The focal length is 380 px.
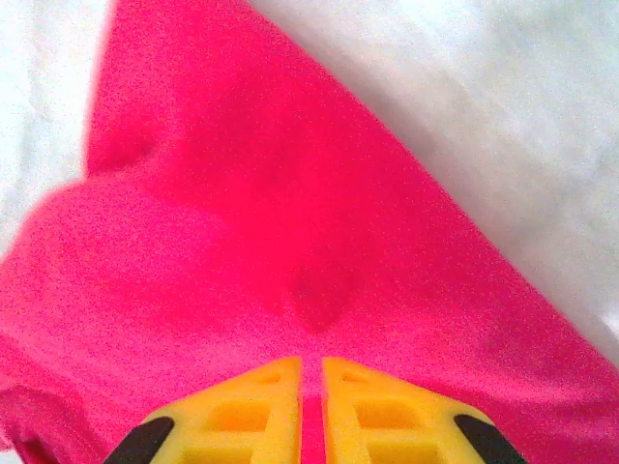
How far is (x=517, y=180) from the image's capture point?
8.6cm

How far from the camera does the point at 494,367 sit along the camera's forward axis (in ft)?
0.315

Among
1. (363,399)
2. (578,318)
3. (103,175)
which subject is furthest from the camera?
(103,175)

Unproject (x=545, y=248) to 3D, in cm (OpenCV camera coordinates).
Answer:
(5.6, 0.4, 8.8)

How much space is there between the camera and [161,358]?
148 mm

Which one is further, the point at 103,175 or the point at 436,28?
the point at 103,175

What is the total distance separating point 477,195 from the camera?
0.091 meters

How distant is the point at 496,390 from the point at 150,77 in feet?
0.433

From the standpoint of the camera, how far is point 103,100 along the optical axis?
13.1cm

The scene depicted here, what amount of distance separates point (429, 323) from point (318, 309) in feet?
0.104

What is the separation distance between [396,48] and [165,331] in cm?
12.1

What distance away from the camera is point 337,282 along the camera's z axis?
0.108 m

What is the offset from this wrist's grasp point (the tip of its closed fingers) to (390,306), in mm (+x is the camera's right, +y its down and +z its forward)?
(22, -15, 11)

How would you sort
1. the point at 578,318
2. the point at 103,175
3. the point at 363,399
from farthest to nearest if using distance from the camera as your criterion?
the point at 103,175 → the point at 578,318 → the point at 363,399

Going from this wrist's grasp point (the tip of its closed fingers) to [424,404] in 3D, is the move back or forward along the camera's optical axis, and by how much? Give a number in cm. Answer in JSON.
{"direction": "back", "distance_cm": 2.6}

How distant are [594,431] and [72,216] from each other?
177 mm

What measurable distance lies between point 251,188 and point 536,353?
3.33 inches

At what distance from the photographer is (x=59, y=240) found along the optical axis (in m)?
0.152

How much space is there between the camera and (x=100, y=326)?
156 mm

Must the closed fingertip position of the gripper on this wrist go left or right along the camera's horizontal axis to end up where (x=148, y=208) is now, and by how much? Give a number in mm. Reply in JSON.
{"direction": "left", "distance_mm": 54}

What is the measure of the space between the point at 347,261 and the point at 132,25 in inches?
3.87

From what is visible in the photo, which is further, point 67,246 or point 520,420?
point 67,246

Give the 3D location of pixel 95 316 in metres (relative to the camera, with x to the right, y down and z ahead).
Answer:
(-0.086, 0.034, 0.156)

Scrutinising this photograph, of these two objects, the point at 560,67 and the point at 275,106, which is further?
the point at 275,106

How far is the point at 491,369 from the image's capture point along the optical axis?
9.7 centimetres

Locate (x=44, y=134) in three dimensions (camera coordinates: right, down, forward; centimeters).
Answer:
(-11.1, -4.2, 16.1)

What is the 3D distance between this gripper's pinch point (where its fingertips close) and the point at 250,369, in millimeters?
44
